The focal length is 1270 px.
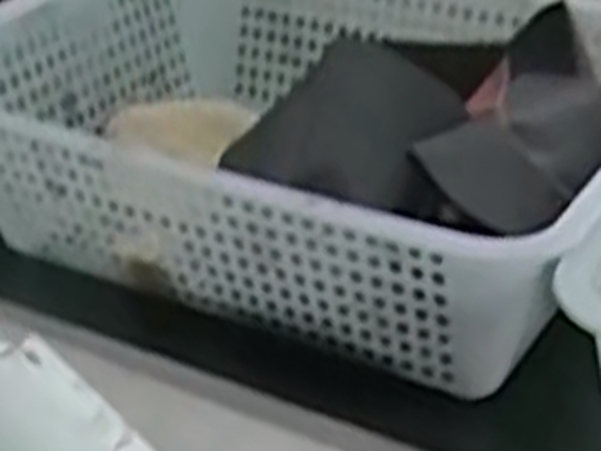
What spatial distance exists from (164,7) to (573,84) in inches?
11.62

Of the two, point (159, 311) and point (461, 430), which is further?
point (159, 311)

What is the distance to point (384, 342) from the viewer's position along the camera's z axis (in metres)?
0.629

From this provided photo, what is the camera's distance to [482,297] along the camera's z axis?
0.579m

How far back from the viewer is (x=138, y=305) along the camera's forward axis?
0.743 m

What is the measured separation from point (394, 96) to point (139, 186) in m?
0.155

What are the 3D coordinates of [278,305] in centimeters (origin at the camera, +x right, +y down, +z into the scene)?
(-1.1, 4.1, 65.4)

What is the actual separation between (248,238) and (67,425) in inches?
15.04

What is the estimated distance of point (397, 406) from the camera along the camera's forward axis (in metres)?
0.662

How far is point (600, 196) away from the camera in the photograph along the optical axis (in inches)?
22.85

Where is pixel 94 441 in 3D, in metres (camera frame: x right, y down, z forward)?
(-0.040, 0.041, 0.244)

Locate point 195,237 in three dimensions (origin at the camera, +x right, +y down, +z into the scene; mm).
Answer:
(-53, 6, 641)

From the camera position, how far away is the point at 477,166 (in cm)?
60.6

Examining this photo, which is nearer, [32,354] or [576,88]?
[32,354]

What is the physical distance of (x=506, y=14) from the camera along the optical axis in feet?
2.631

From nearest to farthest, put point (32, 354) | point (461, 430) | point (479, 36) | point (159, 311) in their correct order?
point (32, 354), point (461, 430), point (159, 311), point (479, 36)

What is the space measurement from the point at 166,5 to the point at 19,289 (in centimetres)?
23.0

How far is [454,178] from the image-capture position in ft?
1.983

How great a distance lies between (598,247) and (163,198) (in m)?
0.227

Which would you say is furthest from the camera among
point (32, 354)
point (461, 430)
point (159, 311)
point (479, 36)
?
point (479, 36)

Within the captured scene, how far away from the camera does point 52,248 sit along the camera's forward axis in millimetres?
737

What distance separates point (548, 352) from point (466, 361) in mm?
41
